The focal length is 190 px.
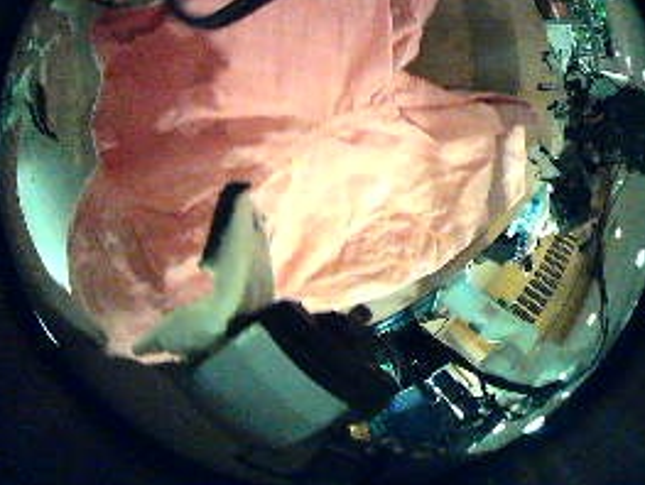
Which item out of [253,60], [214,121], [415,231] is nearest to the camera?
[253,60]

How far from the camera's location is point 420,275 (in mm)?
181

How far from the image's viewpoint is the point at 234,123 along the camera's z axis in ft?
0.288

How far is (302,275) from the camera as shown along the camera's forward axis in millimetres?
158

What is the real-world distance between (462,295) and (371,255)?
0.467 m

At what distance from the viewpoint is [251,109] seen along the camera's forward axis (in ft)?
0.282

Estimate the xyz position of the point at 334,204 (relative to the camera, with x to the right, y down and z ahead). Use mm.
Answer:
(9, -28, 138)

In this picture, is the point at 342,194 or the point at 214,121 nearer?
the point at 214,121

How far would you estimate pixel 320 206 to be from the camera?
13.6cm

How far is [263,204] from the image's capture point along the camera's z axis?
0.362 feet

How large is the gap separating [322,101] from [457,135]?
127mm

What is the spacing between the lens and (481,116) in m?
0.112

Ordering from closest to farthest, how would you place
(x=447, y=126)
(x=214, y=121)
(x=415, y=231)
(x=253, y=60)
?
(x=253, y=60)
(x=214, y=121)
(x=447, y=126)
(x=415, y=231)

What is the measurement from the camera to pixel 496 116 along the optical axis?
118 millimetres

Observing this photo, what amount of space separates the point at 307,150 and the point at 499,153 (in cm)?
29.6

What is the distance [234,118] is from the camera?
88 millimetres

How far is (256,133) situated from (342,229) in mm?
96

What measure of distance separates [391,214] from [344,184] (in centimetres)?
5.6

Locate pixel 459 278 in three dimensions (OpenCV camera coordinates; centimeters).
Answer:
(37.5, 13.7, 47.5)

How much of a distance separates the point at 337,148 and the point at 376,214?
6.9 cm

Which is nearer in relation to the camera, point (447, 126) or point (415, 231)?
point (447, 126)

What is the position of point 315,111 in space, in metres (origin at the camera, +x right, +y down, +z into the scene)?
(-0.006, -0.078, 0.093)

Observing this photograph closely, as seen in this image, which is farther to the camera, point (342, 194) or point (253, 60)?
point (342, 194)
